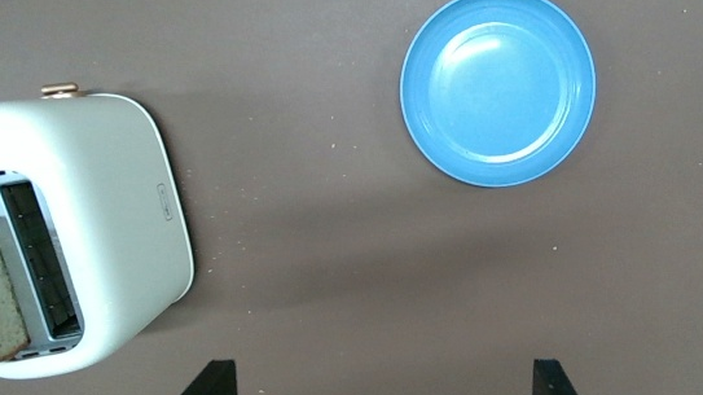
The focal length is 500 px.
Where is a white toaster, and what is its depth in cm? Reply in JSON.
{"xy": [96, 255], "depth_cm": 38.9}
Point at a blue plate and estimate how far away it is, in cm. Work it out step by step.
Location: (499, 71)
Edges: (400, 87), (594, 87)
Apparent size = 594 - 400 = 194 px
Physical size ≈ 19.8 cm
Depth = focal length × physical size / apparent size = 500 × 19.8 / 194 = 51.0 cm
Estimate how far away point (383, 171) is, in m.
0.54
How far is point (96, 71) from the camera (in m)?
0.51
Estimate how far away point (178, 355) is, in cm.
57.3
